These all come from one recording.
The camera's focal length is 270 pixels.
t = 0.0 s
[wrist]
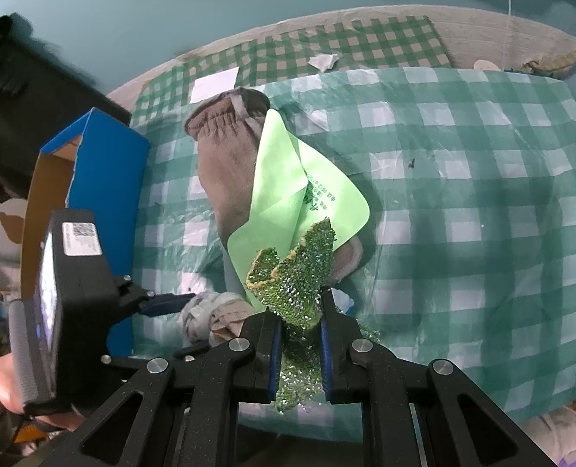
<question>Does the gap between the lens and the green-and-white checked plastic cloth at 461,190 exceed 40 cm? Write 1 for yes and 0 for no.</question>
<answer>0</answer>
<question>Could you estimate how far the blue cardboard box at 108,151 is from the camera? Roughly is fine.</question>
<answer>Approx. 27 cm</answer>
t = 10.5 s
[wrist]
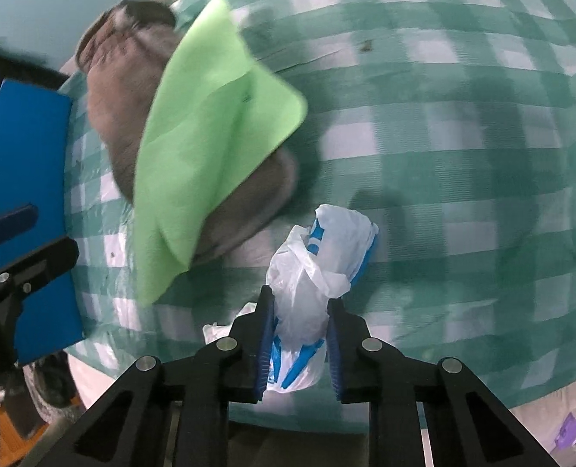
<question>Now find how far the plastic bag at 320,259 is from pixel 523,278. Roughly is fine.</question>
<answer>Approx. 13 cm</answer>
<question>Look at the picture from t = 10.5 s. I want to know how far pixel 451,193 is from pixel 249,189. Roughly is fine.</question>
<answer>Approx. 11 cm</answer>
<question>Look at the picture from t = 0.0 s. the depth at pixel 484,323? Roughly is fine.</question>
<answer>Approx. 18 cm</answer>
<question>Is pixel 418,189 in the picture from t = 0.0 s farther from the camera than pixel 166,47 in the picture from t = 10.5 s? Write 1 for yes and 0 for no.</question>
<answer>1</answer>
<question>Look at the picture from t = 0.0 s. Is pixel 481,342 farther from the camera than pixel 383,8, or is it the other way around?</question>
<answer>Pixel 383,8</answer>
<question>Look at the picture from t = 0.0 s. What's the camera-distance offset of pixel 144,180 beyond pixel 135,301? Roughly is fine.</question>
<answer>Approx. 15 cm</answer>
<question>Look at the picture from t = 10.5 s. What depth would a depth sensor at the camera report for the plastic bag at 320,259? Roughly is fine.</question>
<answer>Approx. 11 cm</answer>
